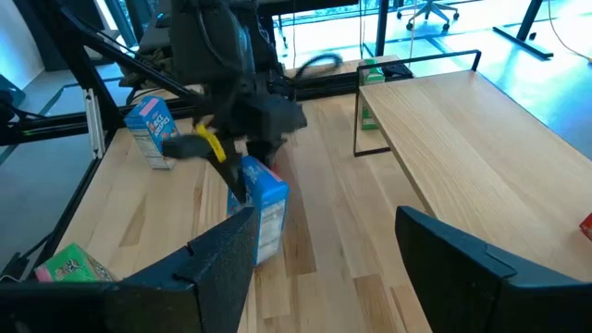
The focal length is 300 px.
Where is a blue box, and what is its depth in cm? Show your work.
Position in the image: (149, 119)
Opposite edges: (137, 143), (175, 123)
Size in the image = sqrt((175 - 137)**2 + (143 - 123)**2) = 43 px
Actual size ~ 8.1 cm
Depth = focal length * actual size / size in the image = 300 * 8.1 / 43 = 56.5 cm
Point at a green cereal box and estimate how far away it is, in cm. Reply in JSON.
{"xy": [70, 267], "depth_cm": 30.9}
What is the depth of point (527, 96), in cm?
221.2
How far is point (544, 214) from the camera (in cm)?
28.5
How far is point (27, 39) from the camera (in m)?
3.10
